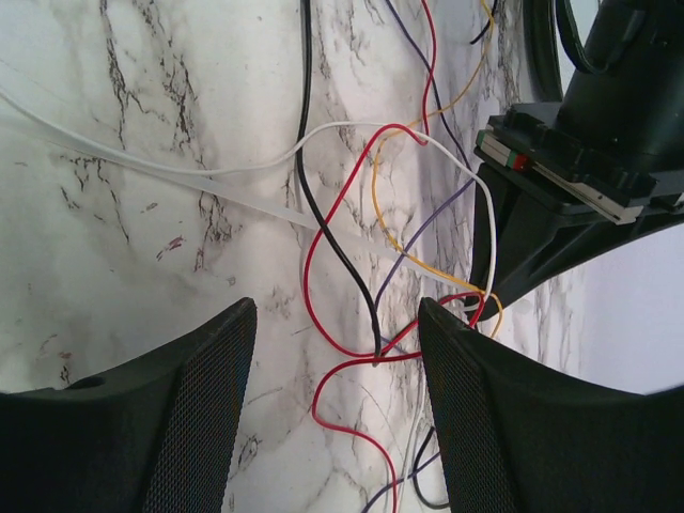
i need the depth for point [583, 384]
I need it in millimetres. 77 mm or so.
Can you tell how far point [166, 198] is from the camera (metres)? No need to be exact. I'd say 0.14 m.
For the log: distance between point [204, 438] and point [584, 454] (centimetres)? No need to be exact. 8 cm
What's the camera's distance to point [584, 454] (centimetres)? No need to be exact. About 5 cm from the camera.
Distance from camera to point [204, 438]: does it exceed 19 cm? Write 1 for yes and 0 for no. 0
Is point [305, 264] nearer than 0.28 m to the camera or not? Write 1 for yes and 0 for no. 1
